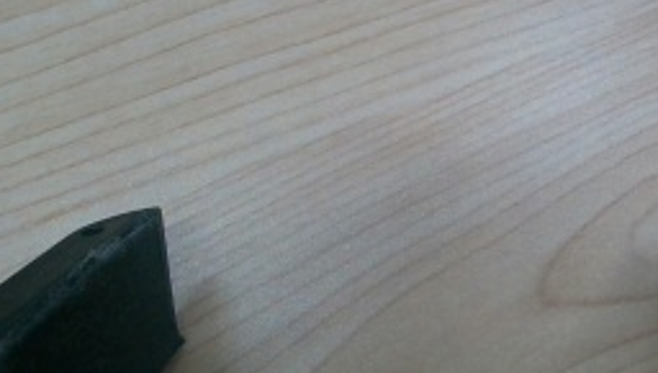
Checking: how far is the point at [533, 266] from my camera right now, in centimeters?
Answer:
The depth is 9.7 cm.
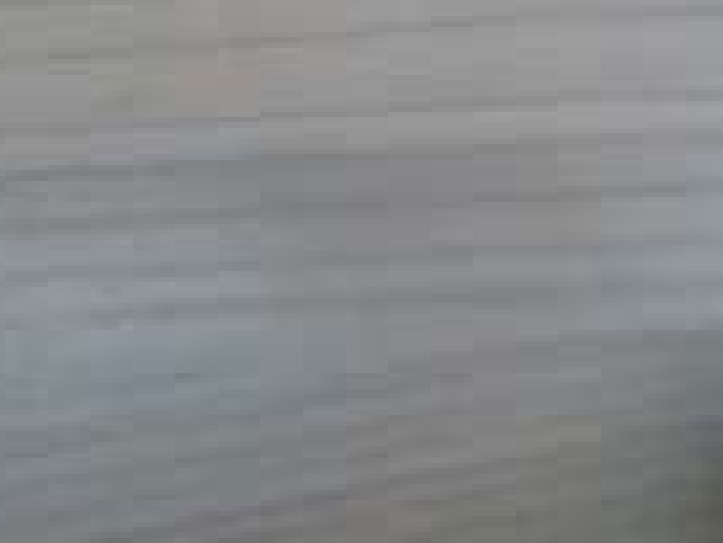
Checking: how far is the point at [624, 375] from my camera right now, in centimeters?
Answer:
The depth is 10.7 cm.
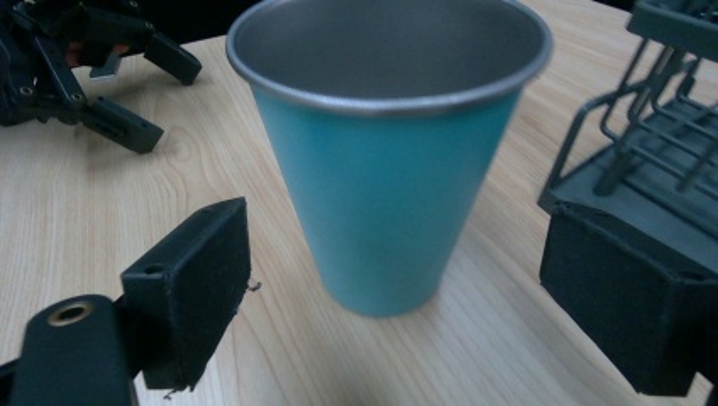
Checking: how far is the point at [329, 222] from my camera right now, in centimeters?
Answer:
The depth is 12.2 cm.
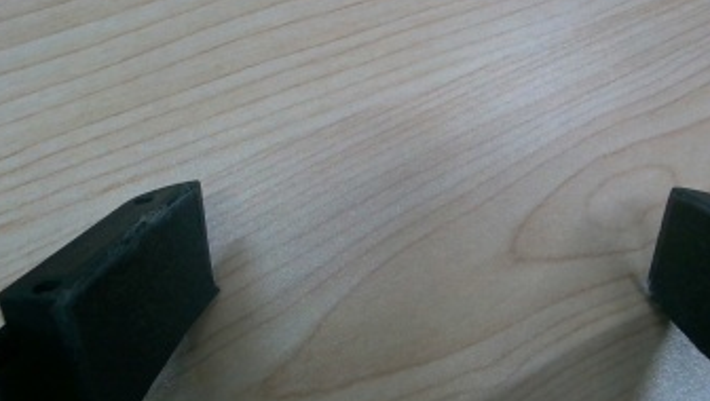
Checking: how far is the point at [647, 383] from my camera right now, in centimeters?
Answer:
The depth is 8.5 cm.
